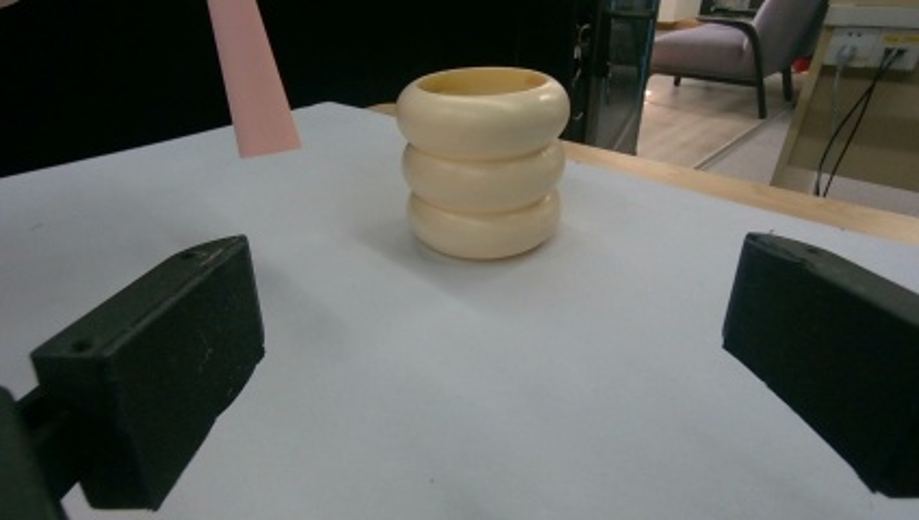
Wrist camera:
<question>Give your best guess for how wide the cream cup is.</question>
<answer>~9.7 cm.</answer>
